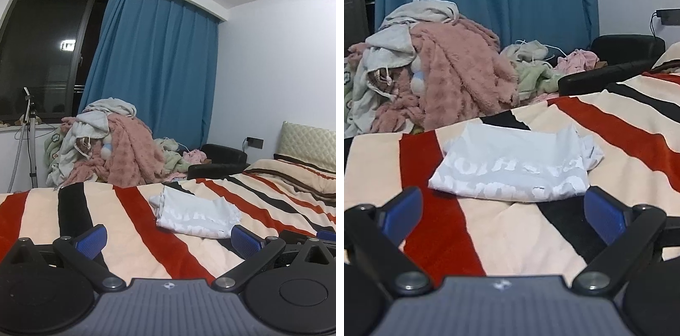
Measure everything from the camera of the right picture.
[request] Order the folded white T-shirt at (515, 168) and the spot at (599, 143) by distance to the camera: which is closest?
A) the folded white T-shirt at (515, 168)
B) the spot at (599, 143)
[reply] A
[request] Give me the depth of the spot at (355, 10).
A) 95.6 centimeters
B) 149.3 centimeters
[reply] B
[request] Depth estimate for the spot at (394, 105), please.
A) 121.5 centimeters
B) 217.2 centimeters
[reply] A
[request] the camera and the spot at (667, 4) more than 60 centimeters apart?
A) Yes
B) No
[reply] A
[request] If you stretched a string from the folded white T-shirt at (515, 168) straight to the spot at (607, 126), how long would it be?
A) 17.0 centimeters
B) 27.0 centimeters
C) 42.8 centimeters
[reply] B
